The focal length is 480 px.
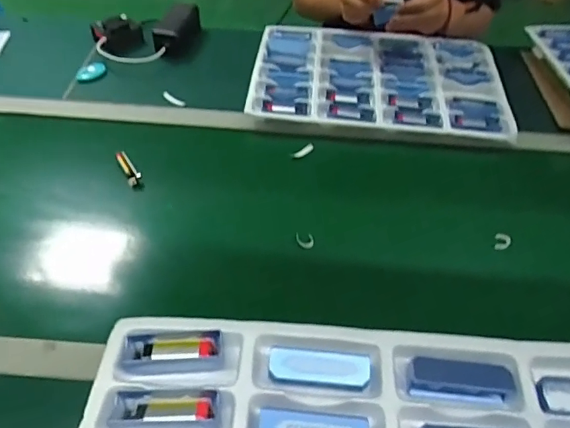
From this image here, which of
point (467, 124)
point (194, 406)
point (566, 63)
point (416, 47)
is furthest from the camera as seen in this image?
point (416, 47)

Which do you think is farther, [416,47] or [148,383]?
[416,47]

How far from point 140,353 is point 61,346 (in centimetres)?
20.3

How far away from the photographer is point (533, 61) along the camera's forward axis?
100.4cm

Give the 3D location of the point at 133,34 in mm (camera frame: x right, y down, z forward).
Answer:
(-308, -366, 986)

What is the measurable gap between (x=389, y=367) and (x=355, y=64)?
69.5cm

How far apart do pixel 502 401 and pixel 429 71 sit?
70.0 cm

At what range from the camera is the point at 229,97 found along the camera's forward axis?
0.847 metres

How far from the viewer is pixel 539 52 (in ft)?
3.184

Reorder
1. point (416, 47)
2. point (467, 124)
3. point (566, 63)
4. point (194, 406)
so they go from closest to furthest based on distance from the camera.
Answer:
1. point (194, 406)
2. point (467, 124)
3. point (566, 63)
4. point (416, 47)

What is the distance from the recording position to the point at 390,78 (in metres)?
0.914

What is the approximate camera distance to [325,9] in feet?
3.578

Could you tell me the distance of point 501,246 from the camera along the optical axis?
0.669 meters

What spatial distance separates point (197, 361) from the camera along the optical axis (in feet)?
1.267

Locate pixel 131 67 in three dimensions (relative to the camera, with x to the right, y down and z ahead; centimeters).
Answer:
(-29.2, -27.9, 92.2)

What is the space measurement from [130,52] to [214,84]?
21.3 centimetres

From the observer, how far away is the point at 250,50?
0.959 meters

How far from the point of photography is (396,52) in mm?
971

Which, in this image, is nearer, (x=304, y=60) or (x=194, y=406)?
(x=194, y=406)

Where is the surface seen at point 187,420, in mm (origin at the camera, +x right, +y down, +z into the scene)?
(-71, 151, 355)

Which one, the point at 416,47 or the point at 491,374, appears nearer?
the point at 491,374

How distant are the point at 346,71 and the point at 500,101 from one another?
28.4 cm

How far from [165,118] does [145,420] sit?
606 mm
